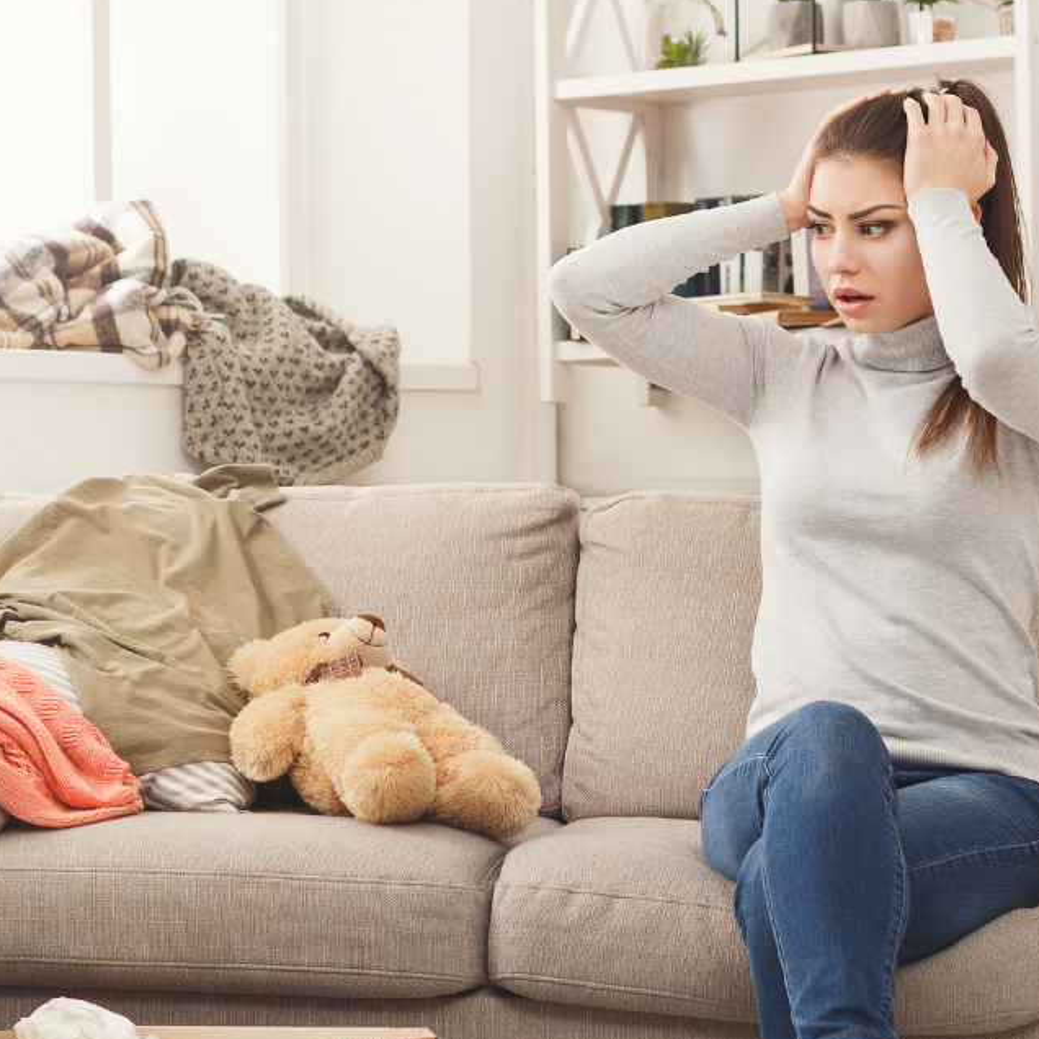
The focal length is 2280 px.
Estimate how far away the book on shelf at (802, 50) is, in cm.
350.4
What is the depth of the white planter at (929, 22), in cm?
343.1
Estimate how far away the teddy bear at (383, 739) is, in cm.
245.5
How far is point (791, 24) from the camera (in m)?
3.508
